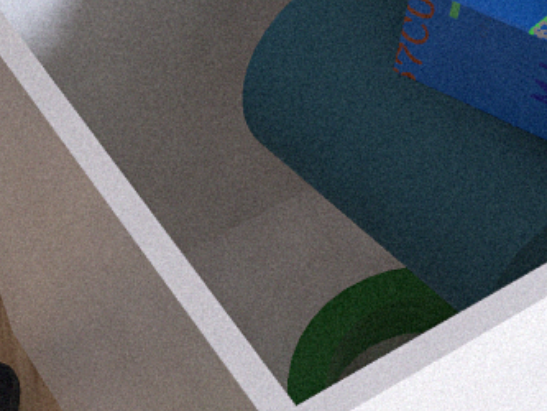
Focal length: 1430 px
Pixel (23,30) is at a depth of 43 cm.
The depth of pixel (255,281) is 55 cm.
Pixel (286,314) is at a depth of 54 cm.
